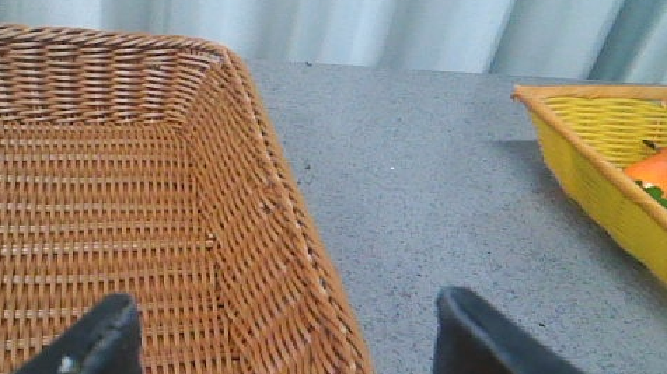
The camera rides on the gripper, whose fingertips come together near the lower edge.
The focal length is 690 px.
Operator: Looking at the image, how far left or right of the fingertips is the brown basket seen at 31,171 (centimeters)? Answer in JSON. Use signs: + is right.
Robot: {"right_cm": -15.2}
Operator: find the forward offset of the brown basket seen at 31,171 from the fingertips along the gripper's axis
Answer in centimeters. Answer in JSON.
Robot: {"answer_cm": 30.3}
